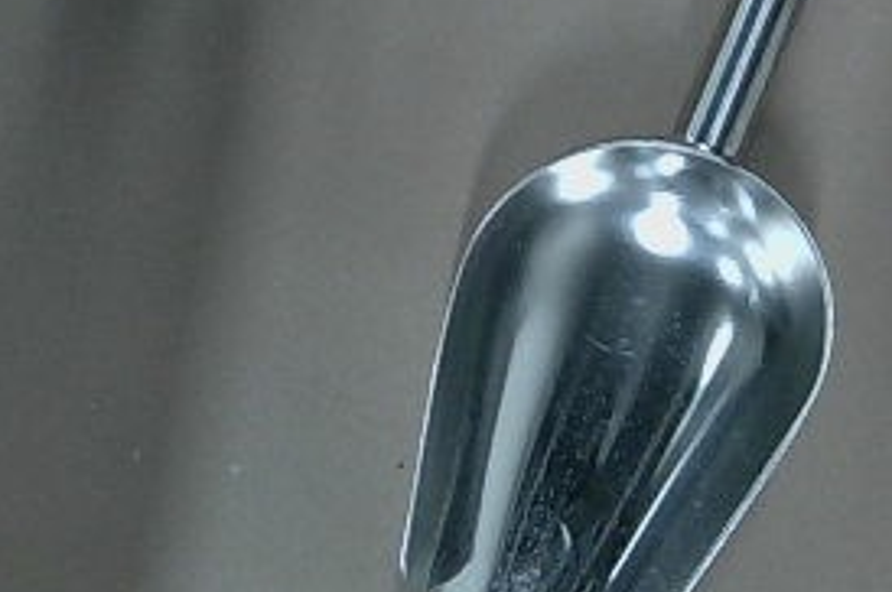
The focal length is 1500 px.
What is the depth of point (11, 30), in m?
0.42
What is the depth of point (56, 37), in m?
0.42
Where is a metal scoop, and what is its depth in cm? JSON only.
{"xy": [636, 320], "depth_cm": 39.6}
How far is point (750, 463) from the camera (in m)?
0.39
